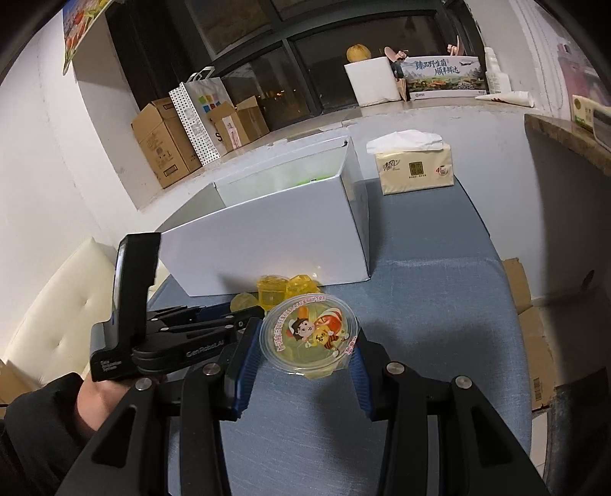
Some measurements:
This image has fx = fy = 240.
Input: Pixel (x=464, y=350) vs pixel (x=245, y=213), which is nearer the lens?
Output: pixel (x=464, y=350)
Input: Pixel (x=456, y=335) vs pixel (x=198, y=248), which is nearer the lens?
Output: pixel (x=456, y=335)
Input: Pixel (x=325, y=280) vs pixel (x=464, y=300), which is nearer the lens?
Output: pixel (x=464, y=300)
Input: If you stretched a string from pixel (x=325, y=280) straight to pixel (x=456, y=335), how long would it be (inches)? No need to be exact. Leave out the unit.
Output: 6
